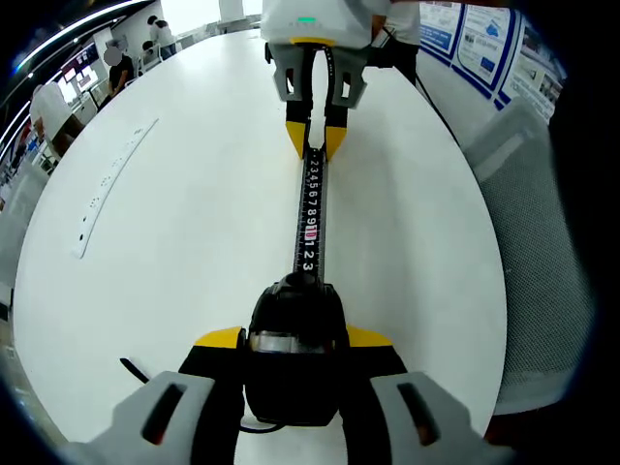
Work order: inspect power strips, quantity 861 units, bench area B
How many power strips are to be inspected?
861 units
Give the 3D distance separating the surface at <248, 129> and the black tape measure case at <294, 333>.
26.8 centimeters
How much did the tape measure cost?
Can't tell from the photo
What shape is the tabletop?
Rounded, roughly oval
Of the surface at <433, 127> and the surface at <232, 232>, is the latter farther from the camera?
no
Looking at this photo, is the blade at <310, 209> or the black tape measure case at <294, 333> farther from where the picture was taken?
the blade
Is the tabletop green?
No, it's white
